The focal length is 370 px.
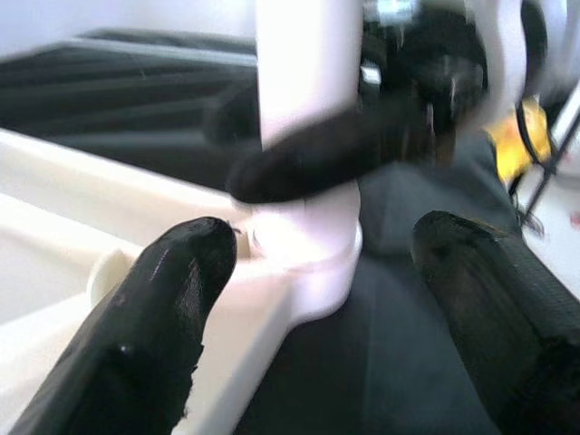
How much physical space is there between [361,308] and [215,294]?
17.9cm

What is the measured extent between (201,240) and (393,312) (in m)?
0.194

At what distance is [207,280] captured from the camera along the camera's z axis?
79 millimetres

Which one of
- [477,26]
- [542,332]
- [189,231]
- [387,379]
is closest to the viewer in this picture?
[542,332]

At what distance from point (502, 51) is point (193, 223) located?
121 millimetres

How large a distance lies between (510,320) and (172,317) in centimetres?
5.7

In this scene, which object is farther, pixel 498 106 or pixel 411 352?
pixel 411 352

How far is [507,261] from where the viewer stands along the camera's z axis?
2.65 inches

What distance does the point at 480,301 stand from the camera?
0.228 ft

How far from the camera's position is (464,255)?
2.98 inches

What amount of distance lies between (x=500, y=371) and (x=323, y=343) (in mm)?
171

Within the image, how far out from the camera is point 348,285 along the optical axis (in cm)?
24.3

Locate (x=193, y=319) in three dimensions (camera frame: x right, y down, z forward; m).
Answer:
(-0.019, 0.019, 0.071)

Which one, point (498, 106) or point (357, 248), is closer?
point (498, 106)

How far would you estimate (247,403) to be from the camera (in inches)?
7.75

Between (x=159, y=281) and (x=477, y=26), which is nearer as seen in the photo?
(x=159, y=281)

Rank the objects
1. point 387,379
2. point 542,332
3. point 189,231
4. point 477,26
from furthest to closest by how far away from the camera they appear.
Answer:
1. point 387,379
2. point 477,26
3. point 189,231
4. point 542,332

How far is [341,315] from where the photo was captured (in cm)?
24.4

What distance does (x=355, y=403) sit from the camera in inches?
7.81

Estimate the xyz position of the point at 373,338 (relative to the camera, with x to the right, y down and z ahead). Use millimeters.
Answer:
(49, 74, 230)

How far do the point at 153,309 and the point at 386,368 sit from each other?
0.608 feet

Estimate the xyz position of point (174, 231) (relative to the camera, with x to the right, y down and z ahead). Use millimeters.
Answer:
(-27, 3, 82)

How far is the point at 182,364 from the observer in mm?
67
